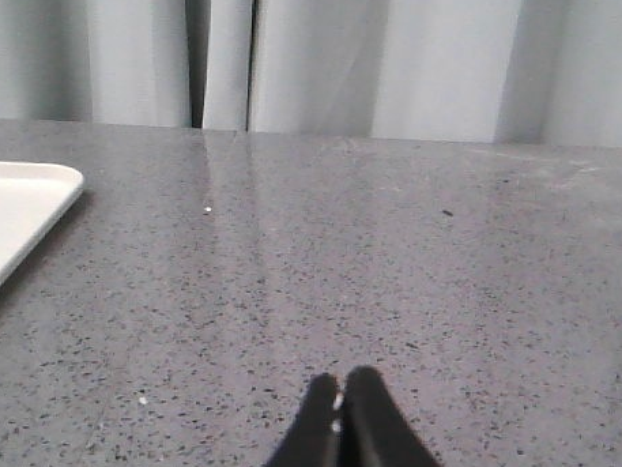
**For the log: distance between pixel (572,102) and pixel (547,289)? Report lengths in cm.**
33.6

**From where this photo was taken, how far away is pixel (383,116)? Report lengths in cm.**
64.3

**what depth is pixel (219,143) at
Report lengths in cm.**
58.7

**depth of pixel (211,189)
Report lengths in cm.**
48.1

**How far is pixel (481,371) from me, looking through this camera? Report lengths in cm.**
28.8

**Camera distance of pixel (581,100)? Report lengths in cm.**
62.9

